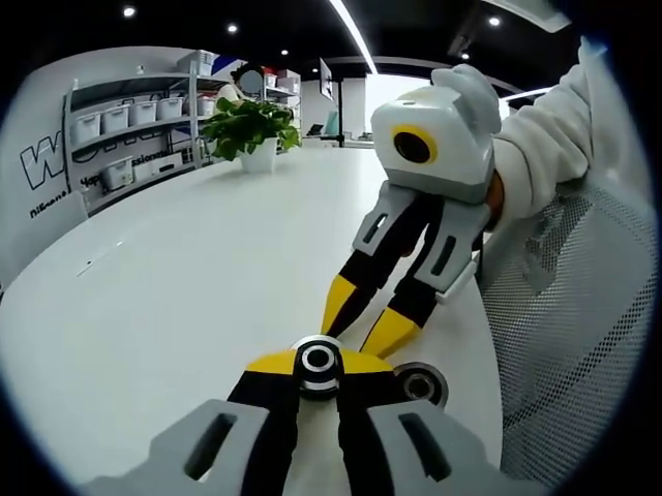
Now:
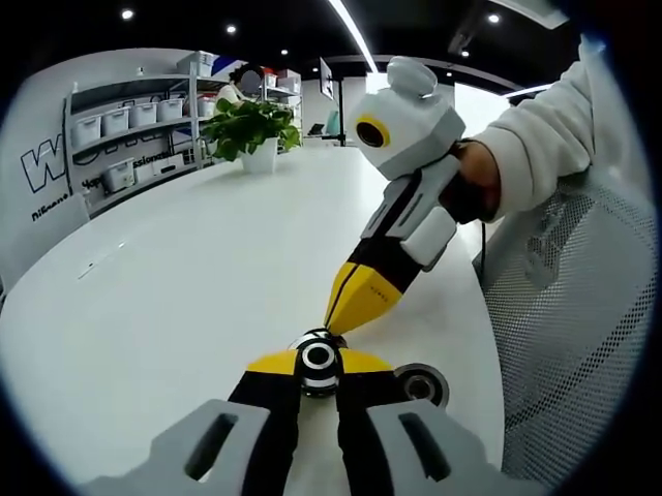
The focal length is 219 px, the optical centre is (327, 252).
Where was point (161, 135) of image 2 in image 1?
[160, 134]
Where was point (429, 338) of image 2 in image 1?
[428, 338]
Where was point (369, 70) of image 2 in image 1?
[369, 72]
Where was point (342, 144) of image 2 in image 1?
[341, 145]
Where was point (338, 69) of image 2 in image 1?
[338, 70]
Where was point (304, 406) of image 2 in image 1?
[304, 408]
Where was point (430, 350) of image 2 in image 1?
[429, 350]
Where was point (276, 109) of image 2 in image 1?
[276, 109]
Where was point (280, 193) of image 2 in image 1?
[279, 193]
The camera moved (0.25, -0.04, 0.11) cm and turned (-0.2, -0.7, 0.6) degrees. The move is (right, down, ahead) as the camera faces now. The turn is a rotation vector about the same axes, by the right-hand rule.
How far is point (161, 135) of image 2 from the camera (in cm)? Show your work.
Match in image 1: (160, 134)
Lens distortion: too large to triangulate
Depth ≈ 185.4 cm
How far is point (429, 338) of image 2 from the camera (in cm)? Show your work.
Match in image 1: (428, 338)
Lens distortion: too large to triangulate
Depth ≈ 15.1 cm
